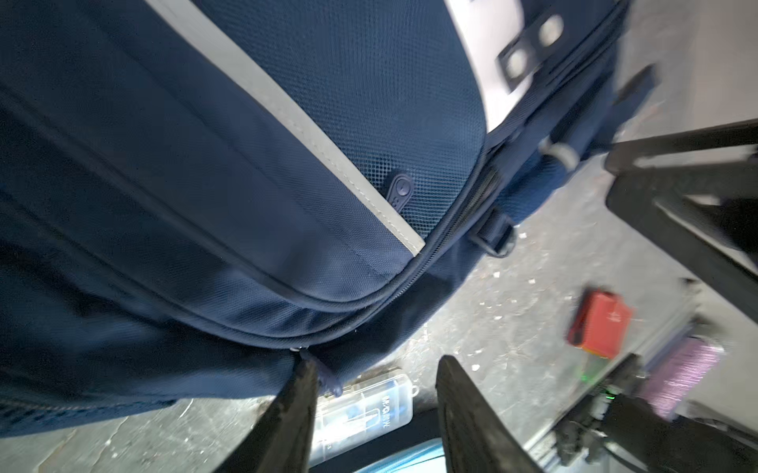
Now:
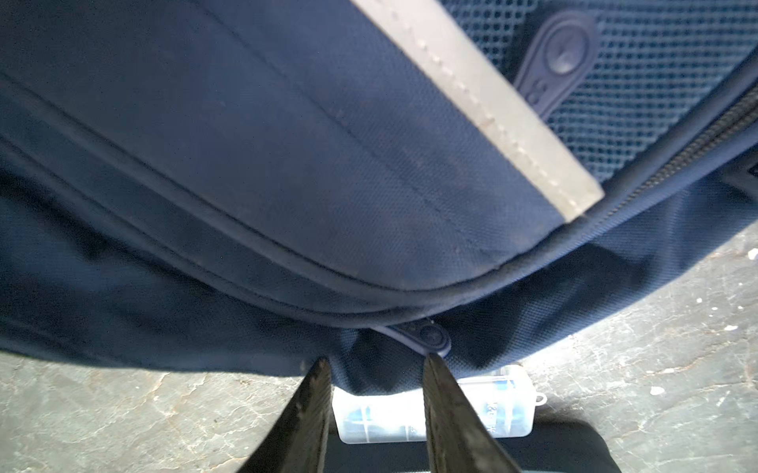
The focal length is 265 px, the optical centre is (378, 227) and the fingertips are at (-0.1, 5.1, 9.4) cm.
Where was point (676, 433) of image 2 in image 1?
[491, 396]
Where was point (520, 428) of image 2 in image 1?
[405, 418]
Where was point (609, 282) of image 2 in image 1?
[436, 291]
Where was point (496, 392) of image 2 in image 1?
[387, 390]
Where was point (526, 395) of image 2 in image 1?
[406, 389]
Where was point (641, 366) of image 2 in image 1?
[465, 352]
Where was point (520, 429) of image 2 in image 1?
[405, 418]
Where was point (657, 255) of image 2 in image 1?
[453, 275]
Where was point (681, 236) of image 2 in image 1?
[459, 265]
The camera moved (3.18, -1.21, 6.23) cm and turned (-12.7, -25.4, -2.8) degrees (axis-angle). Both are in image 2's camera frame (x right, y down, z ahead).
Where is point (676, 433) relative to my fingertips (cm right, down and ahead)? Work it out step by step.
Same point in image 1: (491, 396)
Lens distortion: small
With the camera's turn undone = (491, 396) rotated by (12.7, 25.4, 2.8) degrees = (635, 372)
Disparity in y = 372 − 433 = -61 px
Pixels from centre = 372 − 227 = 145 px
Depth = (focal length × move down − pixels from centre × move ahead) ÷ disparity = (265 × (-1.21) − 145 × 6.23) ÷ (-61) = (-320.65 − 903.35) ÷ (-61) = -1224 ÷ (-61) = 20.1 cm
Right of the camera ≈ 22.6 cm
Down from the camera ≈ 14.8 cm
Offset = (right, down, depth) − fingertips = (22.6, 14.8, 20.1) − (-0.1, 5.1, 9.4) = (22.7, 9.7, 10.7) cm
Would closing now pinch that exact spot? no
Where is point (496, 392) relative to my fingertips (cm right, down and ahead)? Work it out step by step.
Same point in image 1: (387, 390)
Lens distortion: small
With the camera's turn undone = (387, 390) rotated by (12.7, 25.4, 2.8) degrees = (500, 333)
Disparity in y = 333 − 392 = -59 px
Pixels from centre = 333 − 227 = 106 px
Depth = (focal length × move down − pixels from centre × move ahead) ÷ disparity = (265 × (-1.21) − 106 × 6.23) ÷ (-59) = (-320.65 − 660.38) ÷ (-59) = -981.03 ÷ (-59) = 16.6 cm
Right of the camera ≈ 7.4 cm
Down from the camera ≈ 9.8 cm
Offset = (right, down, depth) − fingertips = (7.4, 9.8, 16.6) − (-0.1, 5.1, 9.4) = (7.5, 4.7, 7.2) cm
Would closing now pinch that exact spot? no
